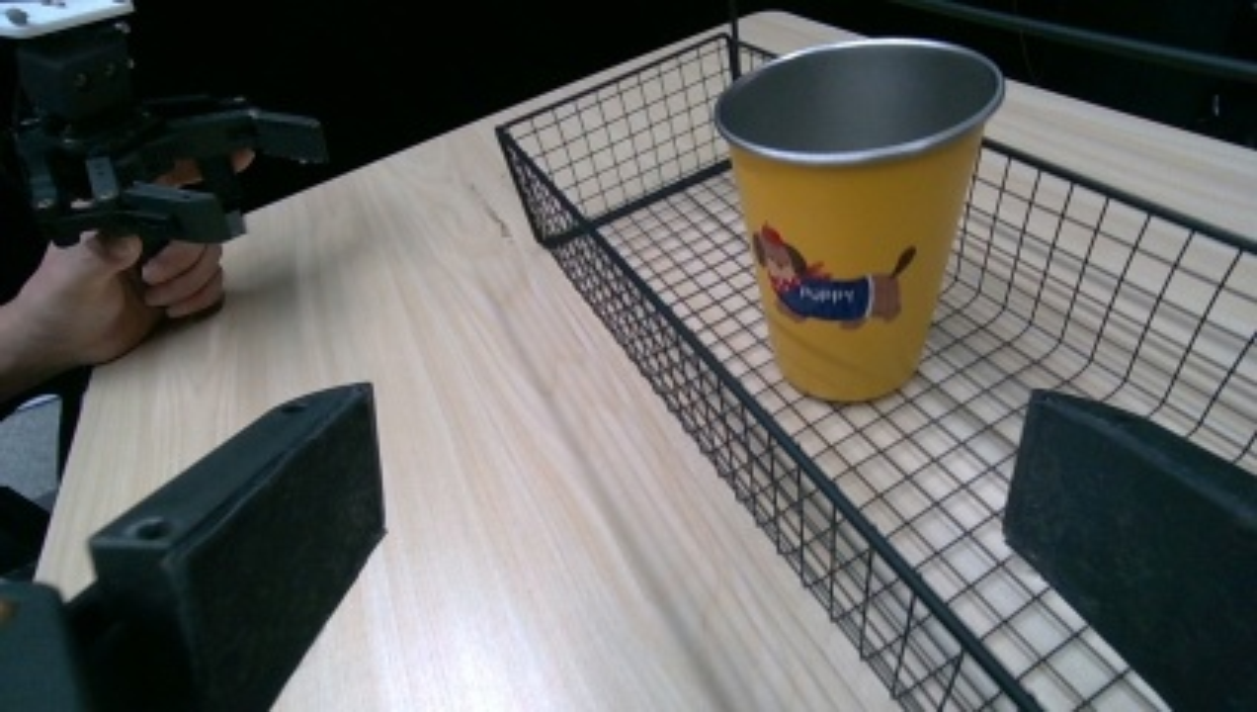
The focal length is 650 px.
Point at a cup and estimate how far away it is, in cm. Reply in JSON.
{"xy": [852, 120], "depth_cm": 24.2}
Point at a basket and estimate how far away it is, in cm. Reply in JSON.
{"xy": [905, 511], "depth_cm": 21.9}
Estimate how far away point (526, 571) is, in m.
0.235
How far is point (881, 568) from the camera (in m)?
0.208
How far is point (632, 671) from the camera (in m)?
0.202
